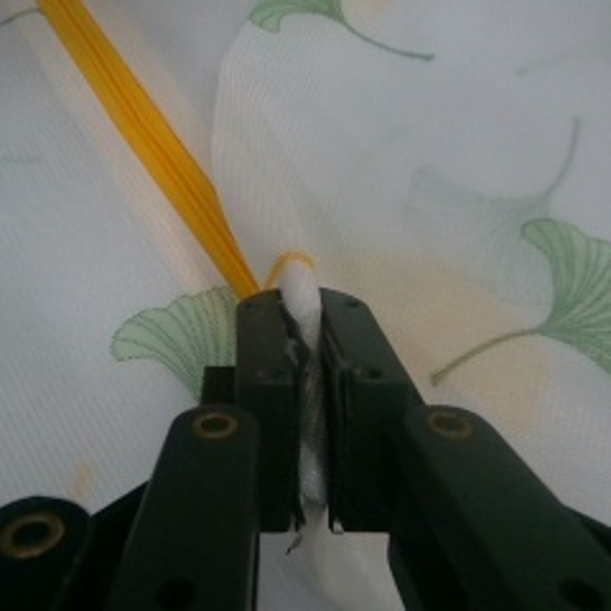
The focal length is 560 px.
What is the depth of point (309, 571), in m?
0.083
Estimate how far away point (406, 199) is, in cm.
13.9
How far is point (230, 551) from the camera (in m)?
0.053
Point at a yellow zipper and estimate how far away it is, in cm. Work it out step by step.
Position in the image: (141, 123)
Endpoints: (135, 154), (173, 128)
Span in the image = √((173 - 135)² + (154 - 128)²) = 46 px
True span ≈ 1.2 cm
Depth = focal length × true span / span in the image = 560 × 1.2 / 46 = 14.6 cm
